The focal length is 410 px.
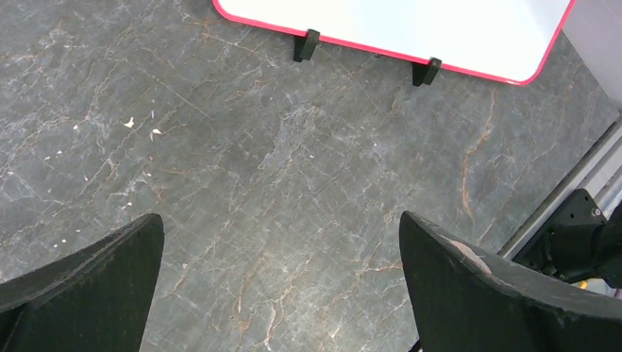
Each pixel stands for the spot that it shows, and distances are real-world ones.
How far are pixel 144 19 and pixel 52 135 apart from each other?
0.475 ft

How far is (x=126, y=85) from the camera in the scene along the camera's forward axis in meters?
0.375

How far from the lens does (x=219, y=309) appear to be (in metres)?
0.371

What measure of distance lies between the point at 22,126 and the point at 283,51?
0.865ft

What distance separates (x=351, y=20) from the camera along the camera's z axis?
1.418ft

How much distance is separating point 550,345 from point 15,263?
37.7 centimetres

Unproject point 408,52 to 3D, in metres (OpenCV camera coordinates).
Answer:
(0.110, -0.141, 0.470)

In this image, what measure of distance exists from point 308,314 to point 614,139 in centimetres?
54.1

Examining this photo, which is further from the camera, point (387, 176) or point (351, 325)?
point (387, 176)

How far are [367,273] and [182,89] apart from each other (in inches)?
10.52

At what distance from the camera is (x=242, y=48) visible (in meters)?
0.427

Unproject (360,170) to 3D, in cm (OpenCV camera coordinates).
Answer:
(5.3, -0.6, 45.4)

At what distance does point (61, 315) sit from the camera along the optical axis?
78 mm

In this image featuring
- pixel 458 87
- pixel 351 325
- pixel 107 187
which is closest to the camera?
pixel 107 187

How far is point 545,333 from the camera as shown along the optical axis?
0.228 feet

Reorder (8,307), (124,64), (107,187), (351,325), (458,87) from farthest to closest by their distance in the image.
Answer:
(458,87), (351,325), (124,64), (107,187), (8,307)

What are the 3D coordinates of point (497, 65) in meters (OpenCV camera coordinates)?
(0.230, -0.137, 0.516)

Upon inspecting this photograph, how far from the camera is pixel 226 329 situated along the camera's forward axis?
1.212 ft

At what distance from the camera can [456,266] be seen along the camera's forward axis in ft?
0.335

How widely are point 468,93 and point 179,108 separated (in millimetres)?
363

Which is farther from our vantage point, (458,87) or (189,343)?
(458,87)

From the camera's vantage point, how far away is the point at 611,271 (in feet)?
1.443

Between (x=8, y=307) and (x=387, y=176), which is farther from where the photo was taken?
(x=387, y=176)
